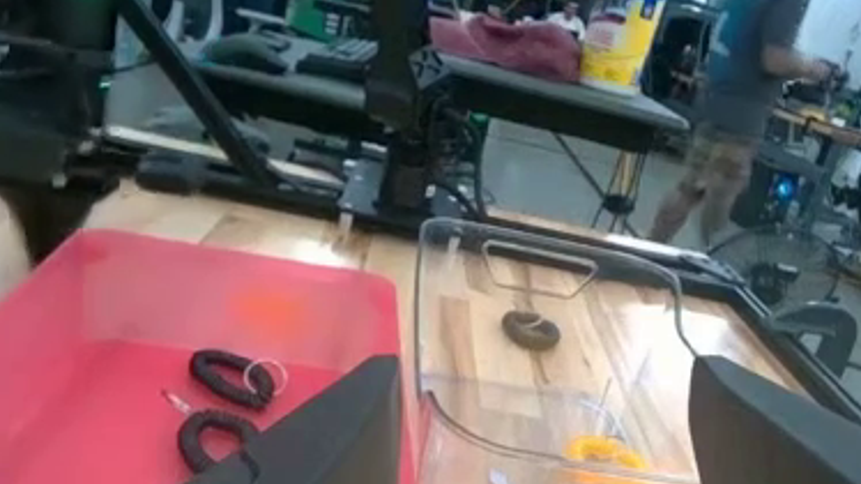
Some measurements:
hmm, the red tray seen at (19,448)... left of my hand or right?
Left.
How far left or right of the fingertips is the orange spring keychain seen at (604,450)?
6.1 cm to the right.
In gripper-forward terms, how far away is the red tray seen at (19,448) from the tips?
19.6 cm.
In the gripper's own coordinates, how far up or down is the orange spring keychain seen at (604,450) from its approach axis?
21.7 cm down.
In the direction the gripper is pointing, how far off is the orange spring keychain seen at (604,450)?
29.5 cm.
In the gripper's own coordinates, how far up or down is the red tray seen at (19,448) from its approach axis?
14.8 cm down.
